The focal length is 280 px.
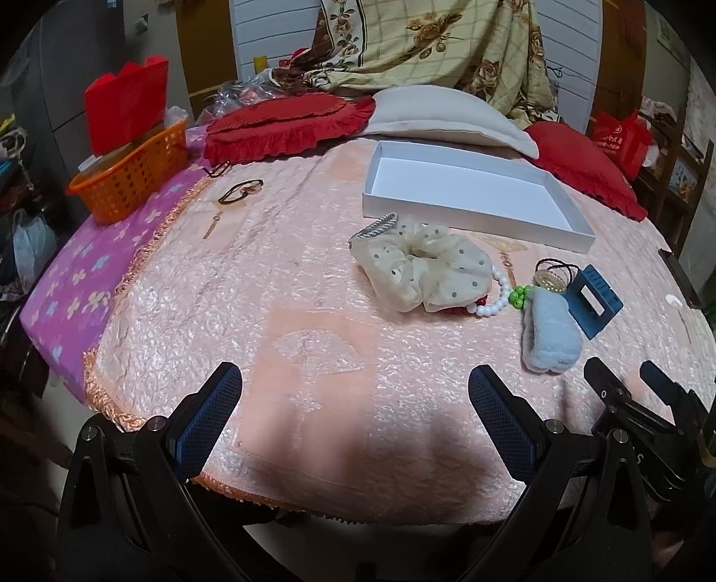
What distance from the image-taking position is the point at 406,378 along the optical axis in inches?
7.86

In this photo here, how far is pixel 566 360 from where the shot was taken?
0.169 meters

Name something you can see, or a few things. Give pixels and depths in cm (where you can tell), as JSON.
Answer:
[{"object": "thin bracelet", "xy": [241, 190]}, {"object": "light blue fluffy band", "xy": [550, 334]}, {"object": "pin", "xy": [379, 226], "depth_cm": 26.9}, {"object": "empty white box tray", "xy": [474, 210]}, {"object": "cream pillow", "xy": [447, 117], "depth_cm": 46.4}, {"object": "cream dotted scrunchie", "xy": [420, 266], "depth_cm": 21.7}]

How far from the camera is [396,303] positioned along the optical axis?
21.8 centimetres

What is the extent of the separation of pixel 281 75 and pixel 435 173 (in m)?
0.861

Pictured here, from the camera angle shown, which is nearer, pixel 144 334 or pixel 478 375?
pixel 478 375

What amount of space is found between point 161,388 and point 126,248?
29.1cm

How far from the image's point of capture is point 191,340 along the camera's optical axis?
0.727 feet

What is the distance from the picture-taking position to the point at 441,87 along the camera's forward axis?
518mm

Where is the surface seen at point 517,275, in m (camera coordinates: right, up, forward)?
(0.180, 0.020, 0.267)

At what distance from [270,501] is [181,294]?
226mm

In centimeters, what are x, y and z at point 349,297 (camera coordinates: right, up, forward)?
(-0.4, -0.4, 25.2)

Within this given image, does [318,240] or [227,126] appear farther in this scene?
[227,126]

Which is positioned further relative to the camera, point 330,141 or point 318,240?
point 330,141

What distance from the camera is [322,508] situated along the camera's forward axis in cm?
14.0

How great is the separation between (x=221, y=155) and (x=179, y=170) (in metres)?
0.137

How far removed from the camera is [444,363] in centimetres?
20.7

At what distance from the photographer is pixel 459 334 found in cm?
22.3
